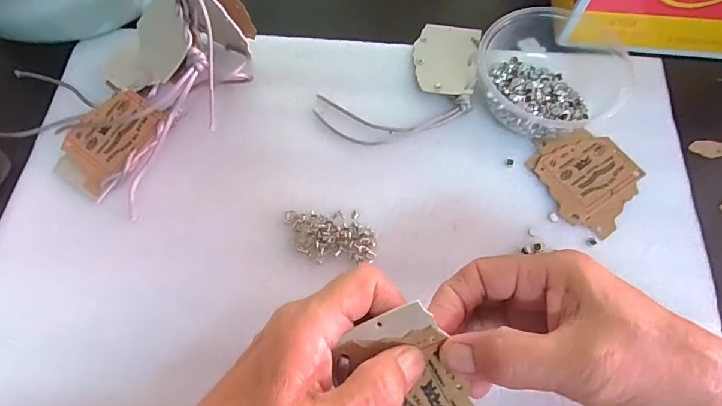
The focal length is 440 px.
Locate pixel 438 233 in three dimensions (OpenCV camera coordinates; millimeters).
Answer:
(57, 22, 323)

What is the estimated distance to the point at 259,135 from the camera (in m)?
0.351

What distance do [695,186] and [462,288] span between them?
0.261m

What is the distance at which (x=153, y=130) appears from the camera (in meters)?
0.348

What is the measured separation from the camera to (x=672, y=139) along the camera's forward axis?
358 millimetres

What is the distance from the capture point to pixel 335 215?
329 millimetres

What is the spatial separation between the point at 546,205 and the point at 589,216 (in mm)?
31

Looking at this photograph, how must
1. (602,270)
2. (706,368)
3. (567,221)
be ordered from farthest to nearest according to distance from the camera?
(567,221) > (602,270) > (706,368)

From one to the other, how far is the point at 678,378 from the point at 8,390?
37.2cm

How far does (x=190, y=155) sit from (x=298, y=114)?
0.299 ft

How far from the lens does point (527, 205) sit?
0.334 metres

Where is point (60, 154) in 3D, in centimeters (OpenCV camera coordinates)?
(-23.7, -3.9, 34.8)

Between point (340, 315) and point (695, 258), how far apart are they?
10.91 inches

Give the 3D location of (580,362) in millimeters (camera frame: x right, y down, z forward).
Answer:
(87, 63, 175)

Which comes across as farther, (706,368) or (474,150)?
(474,150)

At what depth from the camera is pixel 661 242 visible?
32.3 cm

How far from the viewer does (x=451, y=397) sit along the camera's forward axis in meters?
0.215

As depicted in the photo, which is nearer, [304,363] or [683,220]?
[304,363]

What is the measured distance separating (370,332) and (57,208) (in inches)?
10.44

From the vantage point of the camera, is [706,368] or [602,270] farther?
[602,270]

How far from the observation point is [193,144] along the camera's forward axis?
34.0 cm

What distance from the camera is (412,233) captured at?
0.324 meters

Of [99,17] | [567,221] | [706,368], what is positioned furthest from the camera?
[99,17]
